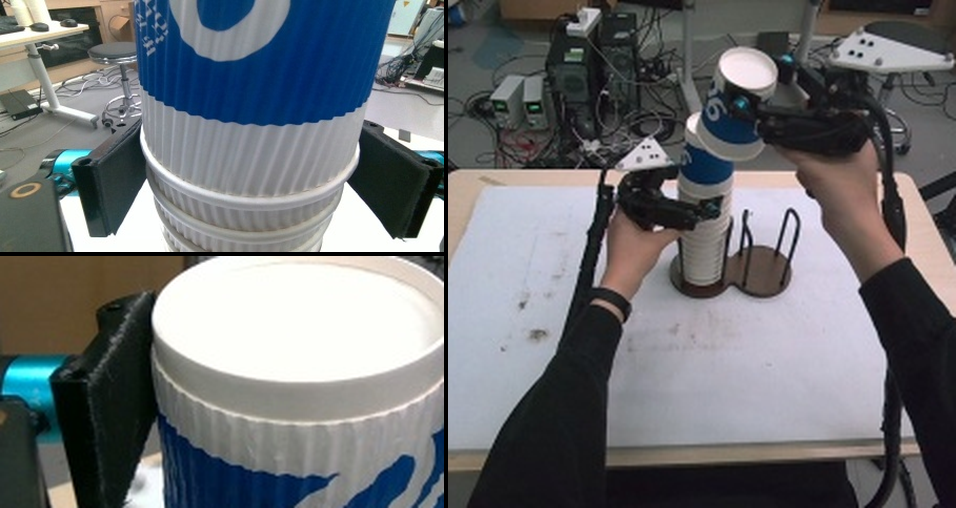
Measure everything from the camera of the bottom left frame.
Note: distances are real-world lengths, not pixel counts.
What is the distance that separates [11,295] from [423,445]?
188.8 cm

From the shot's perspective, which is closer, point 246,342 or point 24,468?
point 24,468

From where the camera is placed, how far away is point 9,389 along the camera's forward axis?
0.279 ft

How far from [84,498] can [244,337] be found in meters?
0.039

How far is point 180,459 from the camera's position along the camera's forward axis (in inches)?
3.52

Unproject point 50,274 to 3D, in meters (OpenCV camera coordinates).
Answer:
(-0.638, -0.405, 1.770)

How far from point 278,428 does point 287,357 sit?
13 millimetres

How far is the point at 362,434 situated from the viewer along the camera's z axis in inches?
2.95

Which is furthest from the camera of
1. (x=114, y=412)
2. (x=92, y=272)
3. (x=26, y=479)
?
(x=92, y=272)

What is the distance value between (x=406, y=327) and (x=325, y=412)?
2.8cm

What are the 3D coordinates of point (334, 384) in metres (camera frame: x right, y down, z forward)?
(0.018, 0.000, 0.072)

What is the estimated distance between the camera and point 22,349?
6.107 feet

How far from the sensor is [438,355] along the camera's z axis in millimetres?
78

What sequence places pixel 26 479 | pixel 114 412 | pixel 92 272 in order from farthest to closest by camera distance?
pixel 92 272 > pixel 114 412 > pixel 26 479

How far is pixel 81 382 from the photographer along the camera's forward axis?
0.074m

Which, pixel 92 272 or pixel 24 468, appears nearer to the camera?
pixel 24 468

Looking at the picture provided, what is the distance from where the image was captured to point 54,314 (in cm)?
184.0

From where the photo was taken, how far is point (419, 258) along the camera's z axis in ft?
8.677

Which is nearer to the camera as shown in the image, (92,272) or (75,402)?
(75,402)

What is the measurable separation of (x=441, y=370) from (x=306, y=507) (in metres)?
0.034

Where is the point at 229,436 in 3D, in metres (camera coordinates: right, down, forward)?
(0.001, 0.009, 0.078)

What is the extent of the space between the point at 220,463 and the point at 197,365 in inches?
0.69

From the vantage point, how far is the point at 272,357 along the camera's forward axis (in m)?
0.079
